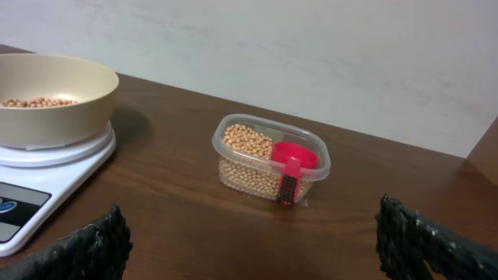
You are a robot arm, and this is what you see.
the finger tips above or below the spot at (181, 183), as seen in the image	below
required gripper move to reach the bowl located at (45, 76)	left: 286 mm / up: 4 mm / forward: 284 mm
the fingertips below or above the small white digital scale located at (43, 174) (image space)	below
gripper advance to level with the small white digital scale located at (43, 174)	161 mm
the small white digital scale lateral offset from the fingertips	left: 224 mm
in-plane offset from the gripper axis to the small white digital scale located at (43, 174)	left: 224 mm / down: 79 mm
